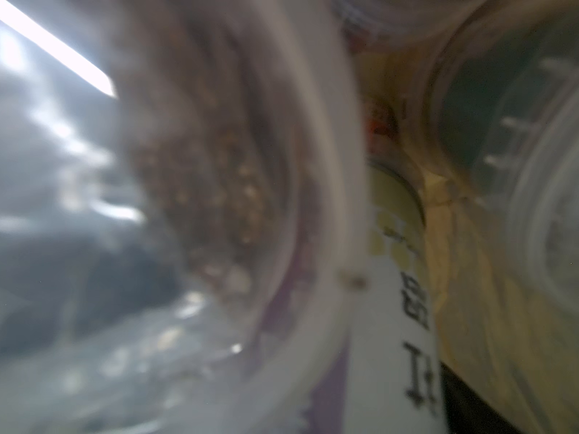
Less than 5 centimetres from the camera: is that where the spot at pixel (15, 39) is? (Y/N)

N

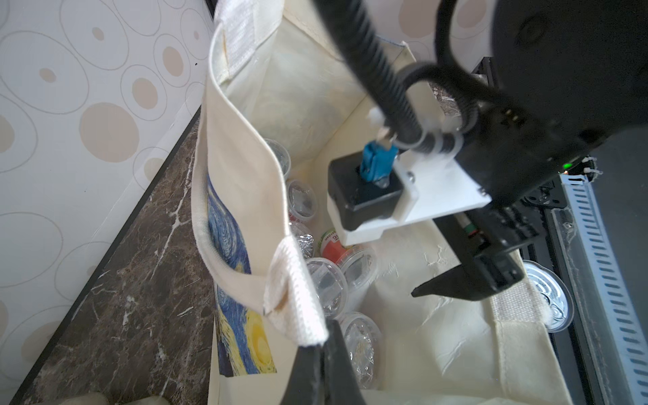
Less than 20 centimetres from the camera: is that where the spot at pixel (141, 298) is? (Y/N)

N

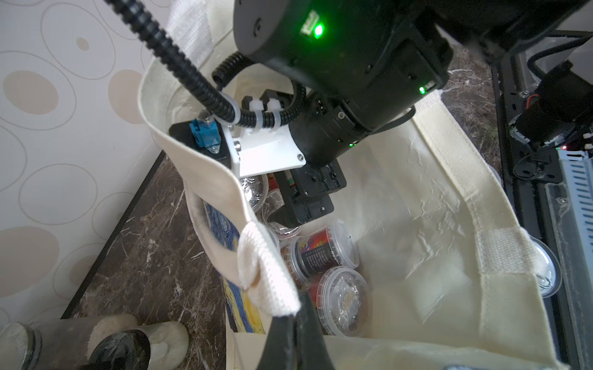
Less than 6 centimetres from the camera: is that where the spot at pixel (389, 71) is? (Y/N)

N

